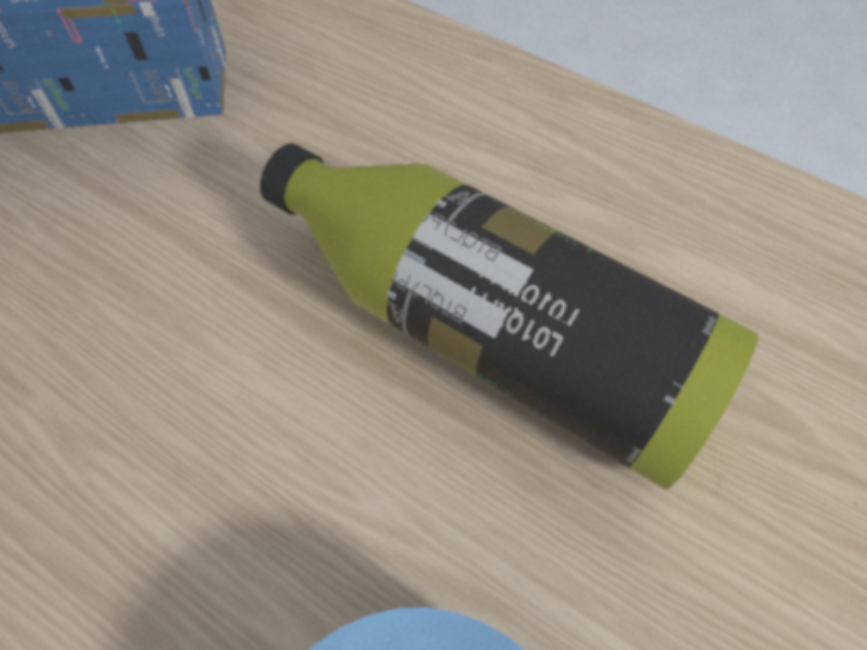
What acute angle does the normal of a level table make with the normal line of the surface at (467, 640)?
About 0°
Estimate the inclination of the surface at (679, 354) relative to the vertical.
About 80°
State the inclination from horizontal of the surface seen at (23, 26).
About 90°
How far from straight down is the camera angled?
About 30°
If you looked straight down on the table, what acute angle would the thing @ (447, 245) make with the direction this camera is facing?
About 57°
